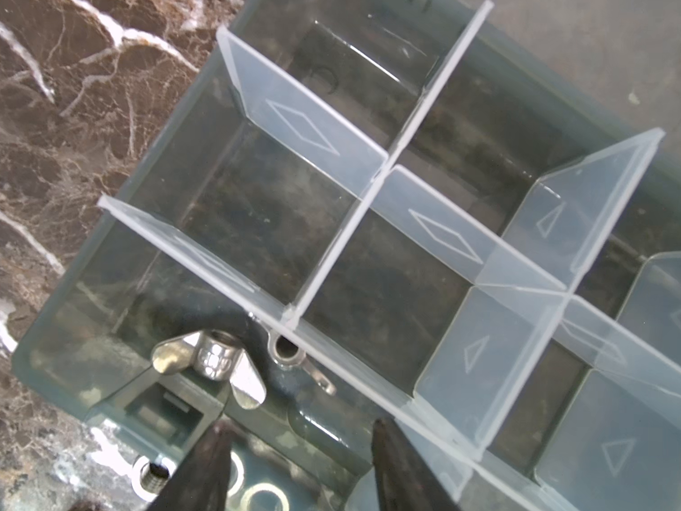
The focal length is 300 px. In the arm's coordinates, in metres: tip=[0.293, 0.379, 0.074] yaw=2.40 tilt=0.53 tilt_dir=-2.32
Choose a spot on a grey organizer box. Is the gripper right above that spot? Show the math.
Grey organizer box: pixel (633, 466)
Spot straight below the gripper: (298, 377)
Gap right in the image ≈ 0.133 m
Gap up in the image ≈ -0.024 m
Image right, in the arm's axes = (cos(yaw), sin(yaw)) = (cos(2.40), sin(2.40)) = (-0.737, 0.675)
Image up, in the arm's axes = (-sin(yaw), cos(yaw)) = (-0.675, -0.737)
Move = gap right * image right + gap up * image up = 0.133 * (-0.737, 0.675) + (-0.024) * (-0.675, -0.737) = (-0.082, 0.107) m
Goal = tip + move = (0.293, 0.379) + (-0.082, 0.107) = (0.211, 0.486) m
Length of the move = sqrt((-0.082)^2 + 0.107^2) = 0.135 m
Lined up (within 0.02 m)? 0.135 >= 0.02, so no
